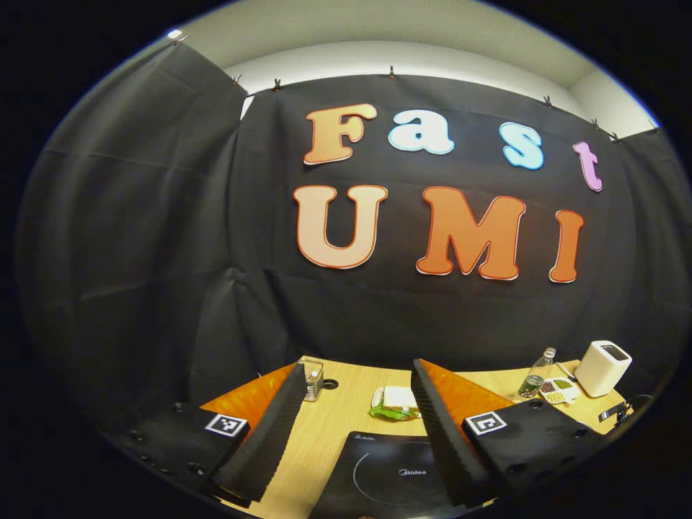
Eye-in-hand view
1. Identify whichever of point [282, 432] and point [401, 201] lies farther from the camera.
point [401, 201]
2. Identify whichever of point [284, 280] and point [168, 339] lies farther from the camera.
point [284, 280]
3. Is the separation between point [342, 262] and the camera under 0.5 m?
nope
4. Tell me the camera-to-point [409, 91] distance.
0.631 m
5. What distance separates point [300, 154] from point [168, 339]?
0.817 m
